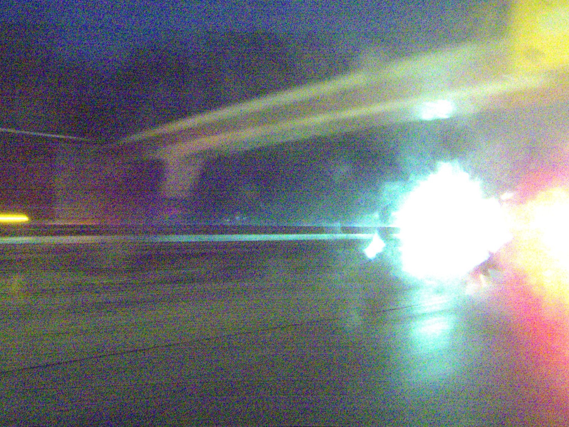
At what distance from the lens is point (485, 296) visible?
6.56 m

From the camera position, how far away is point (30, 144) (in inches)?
551

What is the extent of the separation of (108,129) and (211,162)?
24.7 m

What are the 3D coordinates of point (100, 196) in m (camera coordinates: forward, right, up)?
(15.03, -7.58, 0.66)

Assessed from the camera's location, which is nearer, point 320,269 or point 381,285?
point 381,285

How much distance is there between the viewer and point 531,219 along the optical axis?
46.5 metres

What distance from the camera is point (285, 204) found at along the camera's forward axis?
1318 inches

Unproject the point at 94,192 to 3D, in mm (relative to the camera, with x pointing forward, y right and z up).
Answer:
(14964, -7797, 824)

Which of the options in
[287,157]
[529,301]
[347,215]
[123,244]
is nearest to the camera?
[529,301]

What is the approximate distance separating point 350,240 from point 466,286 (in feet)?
16.3

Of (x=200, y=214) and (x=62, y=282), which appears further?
(x=200, y=214)

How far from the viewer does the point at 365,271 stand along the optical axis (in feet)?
31.7

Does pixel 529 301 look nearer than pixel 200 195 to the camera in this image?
Yes

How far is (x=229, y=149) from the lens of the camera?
2531 centimetres

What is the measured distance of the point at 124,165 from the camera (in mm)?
15537

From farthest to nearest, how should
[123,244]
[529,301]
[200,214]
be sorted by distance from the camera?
[200,214] → [123,244] → [529,301]

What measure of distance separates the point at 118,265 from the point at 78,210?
7577 millimetres

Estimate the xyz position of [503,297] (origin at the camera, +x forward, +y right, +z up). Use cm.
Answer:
(655, 428, -157)

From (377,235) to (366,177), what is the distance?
137 feet

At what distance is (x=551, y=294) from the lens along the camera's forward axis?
683 cm

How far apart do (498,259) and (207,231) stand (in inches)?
415

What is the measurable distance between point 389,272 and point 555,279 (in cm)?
426

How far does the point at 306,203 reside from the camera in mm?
35027
